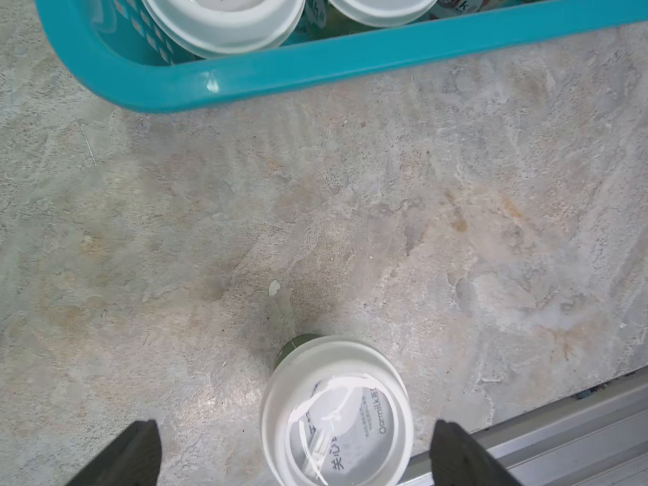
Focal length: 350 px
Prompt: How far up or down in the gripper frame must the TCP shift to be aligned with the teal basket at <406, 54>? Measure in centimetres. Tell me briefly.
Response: 8.5 cm up relative to the gripper axis.

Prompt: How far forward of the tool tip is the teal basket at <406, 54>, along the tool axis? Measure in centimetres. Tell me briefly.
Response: Roughly 7.5 cm ahead of the tips.

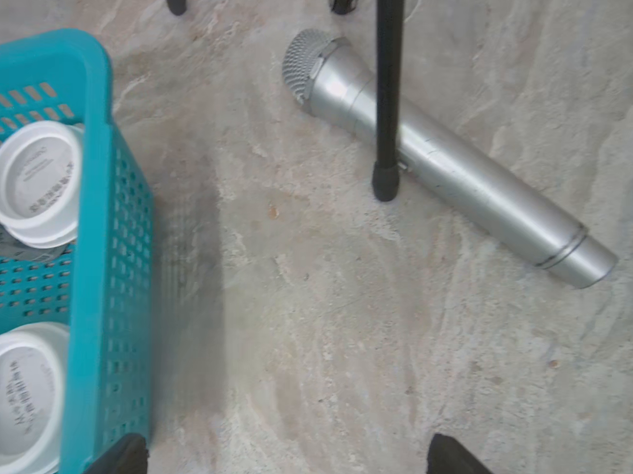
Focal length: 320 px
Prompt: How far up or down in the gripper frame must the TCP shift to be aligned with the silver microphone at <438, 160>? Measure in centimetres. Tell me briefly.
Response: 5.2 cm up relative to the gripper axis.

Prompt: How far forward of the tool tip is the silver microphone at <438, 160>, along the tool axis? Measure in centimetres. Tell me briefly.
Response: Roughly 14.2 cm ahead of the tips.

